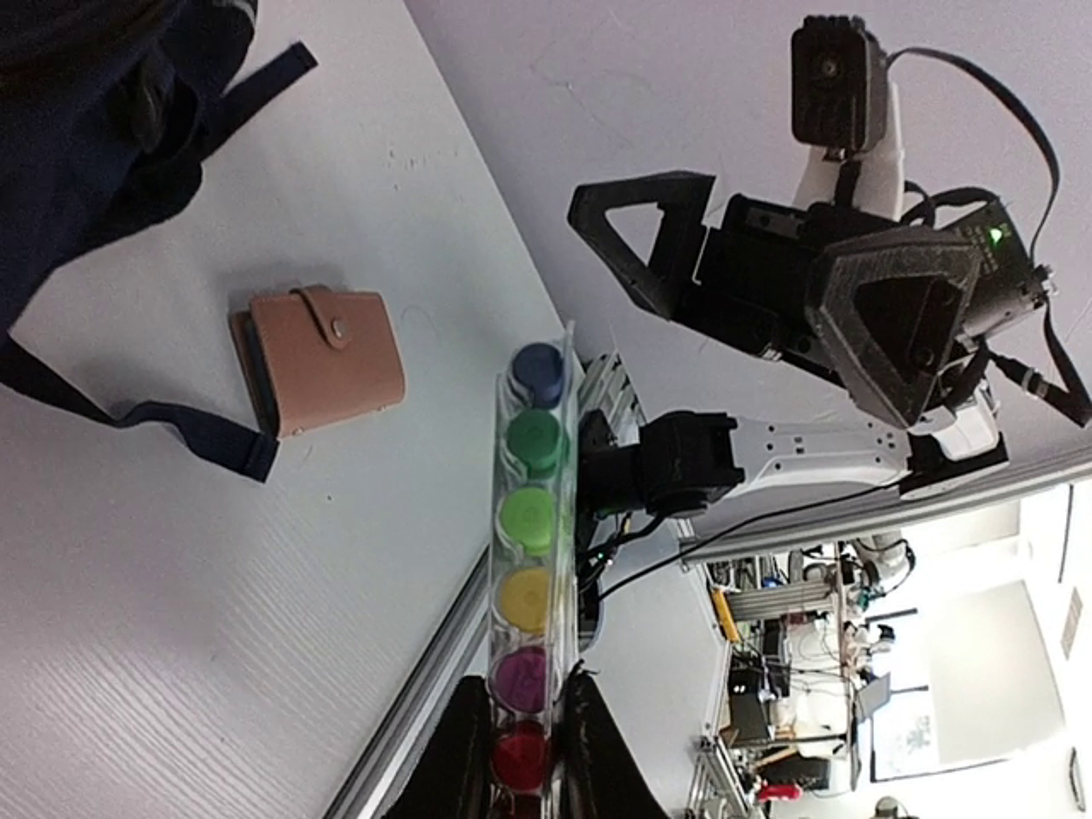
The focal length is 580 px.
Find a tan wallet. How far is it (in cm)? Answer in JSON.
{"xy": [316, 348], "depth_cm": 31.2}
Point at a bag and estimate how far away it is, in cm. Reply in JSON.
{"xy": [115, 106], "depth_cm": 14.4}
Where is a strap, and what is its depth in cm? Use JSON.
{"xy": [214, 439], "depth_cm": 25.7}
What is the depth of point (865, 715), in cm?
195.9
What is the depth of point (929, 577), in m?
4.350
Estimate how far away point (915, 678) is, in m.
3.781
